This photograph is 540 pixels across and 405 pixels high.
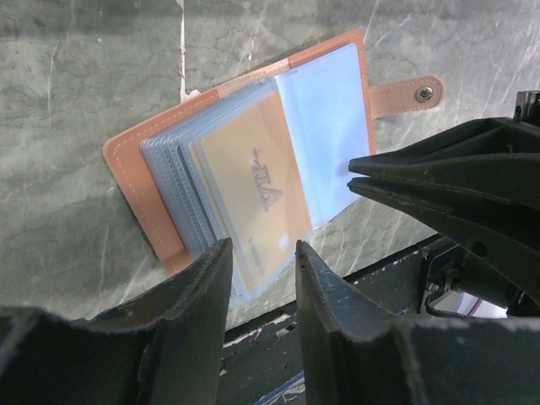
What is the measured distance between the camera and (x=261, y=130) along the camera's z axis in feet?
0.556

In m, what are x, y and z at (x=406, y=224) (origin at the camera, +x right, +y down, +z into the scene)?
(0.125, 0.020, 0.331)

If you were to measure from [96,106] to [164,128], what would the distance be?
26 millimetres

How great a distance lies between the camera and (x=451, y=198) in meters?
0.171

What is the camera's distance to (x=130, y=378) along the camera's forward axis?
2.13 inches

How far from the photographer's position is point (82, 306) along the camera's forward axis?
15.5cm

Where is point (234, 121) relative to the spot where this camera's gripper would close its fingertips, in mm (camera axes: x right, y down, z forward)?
(-12, -53, 7)

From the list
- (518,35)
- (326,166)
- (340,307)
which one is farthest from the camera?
(518,35)

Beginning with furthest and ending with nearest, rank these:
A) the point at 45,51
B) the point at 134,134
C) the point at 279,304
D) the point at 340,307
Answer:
1. the point at 279,304
2. the point at 134,134
3. the point at 45,51
4. the point at 340,307

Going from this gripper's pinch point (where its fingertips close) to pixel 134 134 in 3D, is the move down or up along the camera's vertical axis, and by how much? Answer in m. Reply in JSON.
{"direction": "up", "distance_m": 0.045}

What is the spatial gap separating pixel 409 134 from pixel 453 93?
0.254ft

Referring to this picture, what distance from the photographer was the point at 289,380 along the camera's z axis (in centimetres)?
26.9

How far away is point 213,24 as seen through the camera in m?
0.160

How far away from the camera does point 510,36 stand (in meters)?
0.382

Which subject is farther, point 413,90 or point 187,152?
point 413,90

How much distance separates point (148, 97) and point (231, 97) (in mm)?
36

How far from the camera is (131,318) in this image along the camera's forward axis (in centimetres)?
7.2

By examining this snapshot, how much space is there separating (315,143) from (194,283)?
0.129m

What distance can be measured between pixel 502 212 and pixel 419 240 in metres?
0.211

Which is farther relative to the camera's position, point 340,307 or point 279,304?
point 279,304

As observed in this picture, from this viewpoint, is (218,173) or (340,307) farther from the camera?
(218,173)

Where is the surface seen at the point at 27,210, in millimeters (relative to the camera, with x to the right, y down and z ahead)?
(-87, 3, 132)

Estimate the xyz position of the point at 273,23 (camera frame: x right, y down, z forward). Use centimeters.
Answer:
(0.2, -8.9, 18.0)

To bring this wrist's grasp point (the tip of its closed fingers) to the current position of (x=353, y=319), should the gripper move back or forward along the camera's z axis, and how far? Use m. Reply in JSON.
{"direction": "back", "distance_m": 0.077}

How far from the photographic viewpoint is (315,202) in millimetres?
215

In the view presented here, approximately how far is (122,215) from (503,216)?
6.48 inches

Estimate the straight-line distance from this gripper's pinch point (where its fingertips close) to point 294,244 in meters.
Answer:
0.060
